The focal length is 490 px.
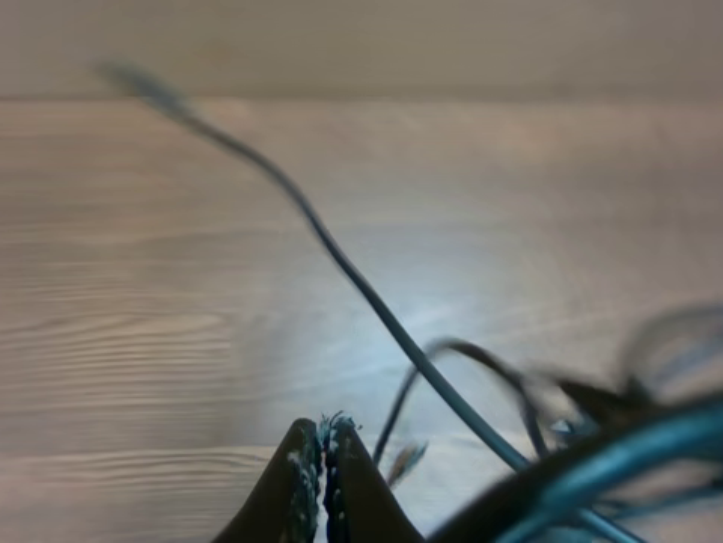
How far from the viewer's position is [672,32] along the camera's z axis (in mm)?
527

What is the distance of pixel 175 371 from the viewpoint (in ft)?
1.473

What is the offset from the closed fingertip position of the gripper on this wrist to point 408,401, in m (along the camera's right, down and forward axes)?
(0.051, 0.089, 0.372)

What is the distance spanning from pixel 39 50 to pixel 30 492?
1.380 ft

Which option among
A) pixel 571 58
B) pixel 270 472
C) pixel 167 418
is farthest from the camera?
pixel 571 58

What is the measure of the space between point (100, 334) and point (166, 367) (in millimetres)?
73

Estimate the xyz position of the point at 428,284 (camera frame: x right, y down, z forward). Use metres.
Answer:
(0.067, 0.013, 0.507)

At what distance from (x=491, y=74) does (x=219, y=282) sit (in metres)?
0.380

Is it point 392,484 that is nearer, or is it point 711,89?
point 392,484

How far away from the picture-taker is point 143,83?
1.717 ft

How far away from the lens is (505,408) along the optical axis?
47.6 centimetres

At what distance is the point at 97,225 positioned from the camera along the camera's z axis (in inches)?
19.12

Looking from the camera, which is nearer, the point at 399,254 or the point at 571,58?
the point at 399,254

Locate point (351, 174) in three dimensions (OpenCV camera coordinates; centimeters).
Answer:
(-1.2, -10.6, 53.9)

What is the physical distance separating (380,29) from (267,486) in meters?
0.500

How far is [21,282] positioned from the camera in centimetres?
45.8

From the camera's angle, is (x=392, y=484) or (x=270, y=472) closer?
(x=270, y=472)

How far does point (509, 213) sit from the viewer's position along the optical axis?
545mm

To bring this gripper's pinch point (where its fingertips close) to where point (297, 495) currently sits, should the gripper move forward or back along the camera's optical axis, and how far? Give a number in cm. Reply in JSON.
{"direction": "back", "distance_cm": 3.0}

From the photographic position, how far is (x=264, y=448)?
43.7cm

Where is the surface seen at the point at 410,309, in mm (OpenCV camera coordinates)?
(48, 39, 496)

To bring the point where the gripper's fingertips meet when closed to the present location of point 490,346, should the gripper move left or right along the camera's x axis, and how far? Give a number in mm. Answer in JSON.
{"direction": "right", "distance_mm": 134}

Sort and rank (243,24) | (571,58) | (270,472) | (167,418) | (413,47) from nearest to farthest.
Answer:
(270,472) → (167,418) → (243,24) → (413,47) → (571,58)

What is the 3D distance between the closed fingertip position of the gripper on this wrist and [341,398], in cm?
37.5

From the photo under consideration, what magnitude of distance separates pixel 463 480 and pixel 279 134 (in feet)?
1.313

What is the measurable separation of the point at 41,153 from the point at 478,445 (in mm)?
540

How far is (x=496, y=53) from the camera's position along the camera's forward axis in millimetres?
532
